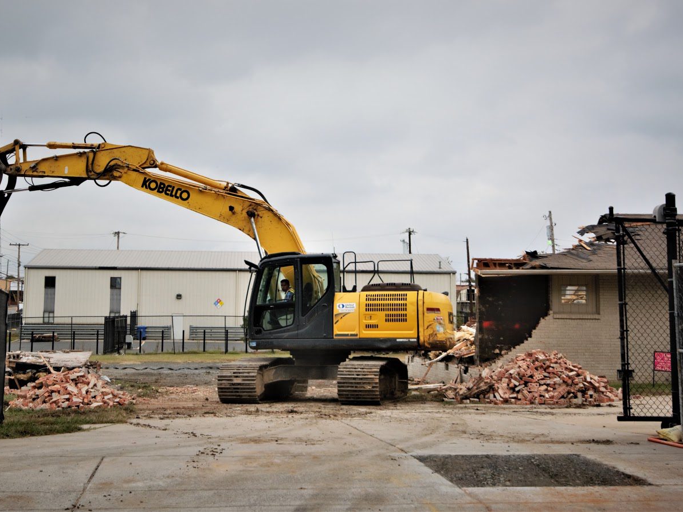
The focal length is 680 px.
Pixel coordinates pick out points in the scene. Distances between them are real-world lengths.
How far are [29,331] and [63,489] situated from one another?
39956mm

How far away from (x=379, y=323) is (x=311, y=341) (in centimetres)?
136

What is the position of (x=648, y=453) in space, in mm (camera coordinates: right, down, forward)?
(3219, 2073, 7064)

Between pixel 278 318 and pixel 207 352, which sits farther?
pixel 207 352

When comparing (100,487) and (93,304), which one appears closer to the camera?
(100,487)

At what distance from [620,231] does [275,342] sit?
7.15 m

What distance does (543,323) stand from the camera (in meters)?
17.0

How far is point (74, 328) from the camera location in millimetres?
44654

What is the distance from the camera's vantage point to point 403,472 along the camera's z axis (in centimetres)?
613

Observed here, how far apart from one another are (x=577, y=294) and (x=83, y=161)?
471 inches

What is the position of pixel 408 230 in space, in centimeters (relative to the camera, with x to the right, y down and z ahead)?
(685, -259, 6927)

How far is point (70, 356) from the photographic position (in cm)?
1617

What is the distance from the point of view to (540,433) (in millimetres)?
8887

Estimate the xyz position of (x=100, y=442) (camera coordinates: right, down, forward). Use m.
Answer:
(-2.76, 2.14, 7.91)

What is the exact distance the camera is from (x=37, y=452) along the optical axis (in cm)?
709

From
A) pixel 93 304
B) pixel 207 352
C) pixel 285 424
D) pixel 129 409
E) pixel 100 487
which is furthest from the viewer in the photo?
pixel 93 304

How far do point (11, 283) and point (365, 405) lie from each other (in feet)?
235

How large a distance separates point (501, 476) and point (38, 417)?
7.41 meters

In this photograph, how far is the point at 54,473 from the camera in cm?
601

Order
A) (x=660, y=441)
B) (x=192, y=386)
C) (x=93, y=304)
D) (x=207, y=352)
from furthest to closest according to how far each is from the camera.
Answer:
1. (x=93, y=304)
2. (x=207, y=352)
3. (x=192, y=386)
4. (x=660, y=441)

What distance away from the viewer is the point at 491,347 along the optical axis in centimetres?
1715

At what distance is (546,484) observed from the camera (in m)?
5.74
